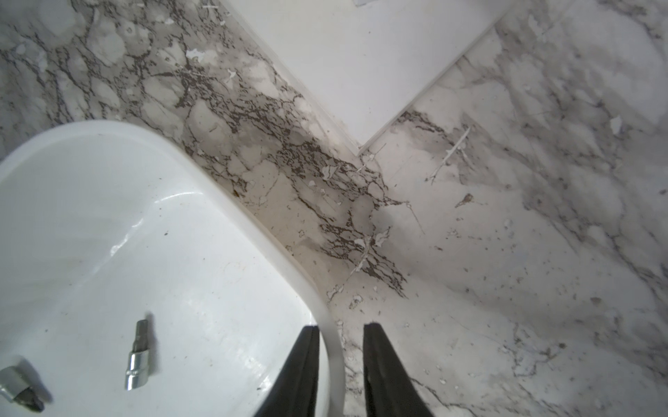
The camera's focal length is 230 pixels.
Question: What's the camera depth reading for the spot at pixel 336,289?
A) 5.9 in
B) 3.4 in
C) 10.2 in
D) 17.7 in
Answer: A

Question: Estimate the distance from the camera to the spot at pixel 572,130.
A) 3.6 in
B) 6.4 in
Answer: B

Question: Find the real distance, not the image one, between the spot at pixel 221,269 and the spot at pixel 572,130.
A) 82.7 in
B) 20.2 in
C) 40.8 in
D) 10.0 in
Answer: D

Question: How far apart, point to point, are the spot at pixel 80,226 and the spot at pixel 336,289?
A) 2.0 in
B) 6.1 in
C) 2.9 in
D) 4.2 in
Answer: B

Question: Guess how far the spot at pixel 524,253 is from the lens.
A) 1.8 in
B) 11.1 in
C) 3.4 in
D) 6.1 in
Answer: D

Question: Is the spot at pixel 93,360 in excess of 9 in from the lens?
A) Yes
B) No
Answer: B

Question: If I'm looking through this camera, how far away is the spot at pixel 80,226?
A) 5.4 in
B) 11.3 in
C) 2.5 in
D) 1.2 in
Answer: A

